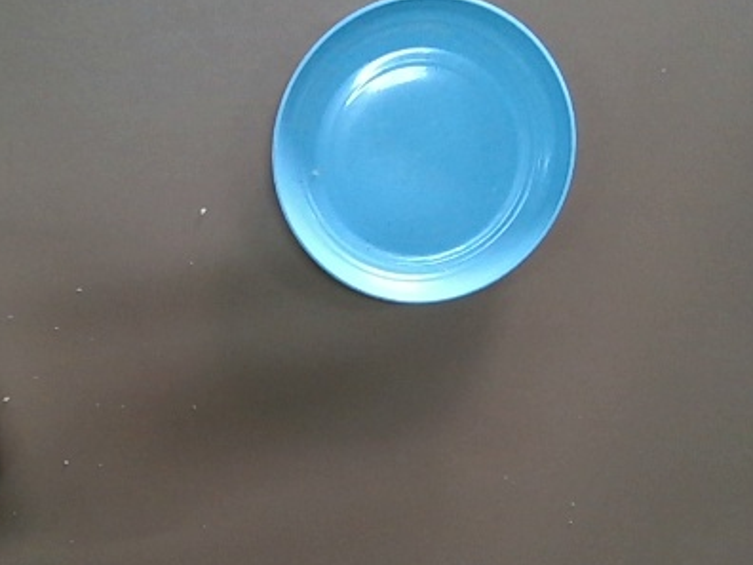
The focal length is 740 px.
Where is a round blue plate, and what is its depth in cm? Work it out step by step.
Pixel: (423, 130)
Opposite edges: (274, 147), (575, 147)
Span in pixels = 575 - 274 = 301 px
Real span ~ 19.5 cm
Distance = focal length * real span / span in pixels = 740 * 19.5 / 301 = 47.9 cm
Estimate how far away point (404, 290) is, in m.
0.503
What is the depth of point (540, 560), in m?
0.591
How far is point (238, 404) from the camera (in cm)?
54.5
